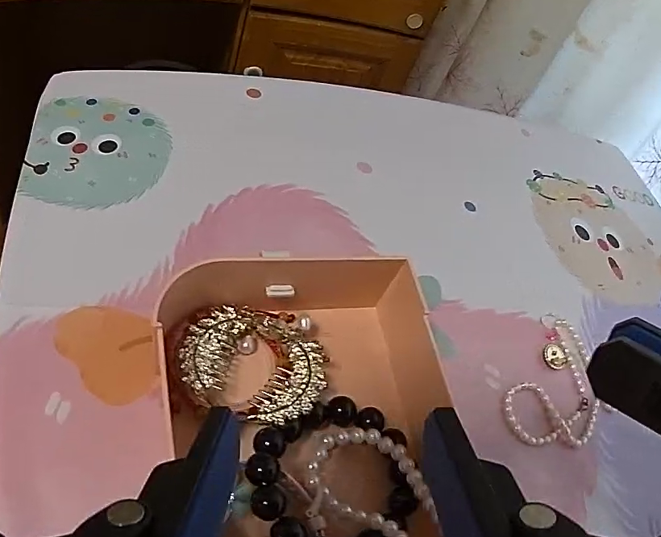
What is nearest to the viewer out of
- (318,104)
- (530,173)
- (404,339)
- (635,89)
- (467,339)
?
(404,339)

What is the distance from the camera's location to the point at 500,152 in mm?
453

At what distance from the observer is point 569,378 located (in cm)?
30.9

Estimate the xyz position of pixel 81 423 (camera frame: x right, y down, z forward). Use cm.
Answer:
(-11.8, 7.2, 20.5)

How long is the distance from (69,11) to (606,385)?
2.938ft

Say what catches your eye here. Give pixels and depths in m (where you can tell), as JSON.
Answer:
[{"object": "white pearl strand", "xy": [376, 451]}, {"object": "gold charm", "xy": [554, 357], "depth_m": 0.313}, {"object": "black bead bracelet", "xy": [303, 483]}, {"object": "open peach-coloured jewelry box", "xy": [408, 305], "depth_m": 0.256}, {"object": "table", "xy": [327, 152], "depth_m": 0.371}, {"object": "gold leaf-shaped hair comb", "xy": [302, 382], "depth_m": 0.233}]

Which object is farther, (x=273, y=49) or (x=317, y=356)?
(x=273, y=49)

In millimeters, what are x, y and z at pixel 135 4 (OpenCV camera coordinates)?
(-315, -434, 682)

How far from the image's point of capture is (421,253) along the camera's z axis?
0.336 m

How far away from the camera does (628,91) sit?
547mm

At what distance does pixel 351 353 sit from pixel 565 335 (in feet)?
0.566

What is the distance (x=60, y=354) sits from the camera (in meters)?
0.222

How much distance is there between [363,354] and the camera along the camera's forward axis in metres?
0.272

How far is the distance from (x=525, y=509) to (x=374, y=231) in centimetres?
27.0

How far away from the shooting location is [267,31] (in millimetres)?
774

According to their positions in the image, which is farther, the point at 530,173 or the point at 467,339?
the point at 530,173

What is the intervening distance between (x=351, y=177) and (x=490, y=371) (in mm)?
169

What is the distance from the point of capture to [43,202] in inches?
10.63
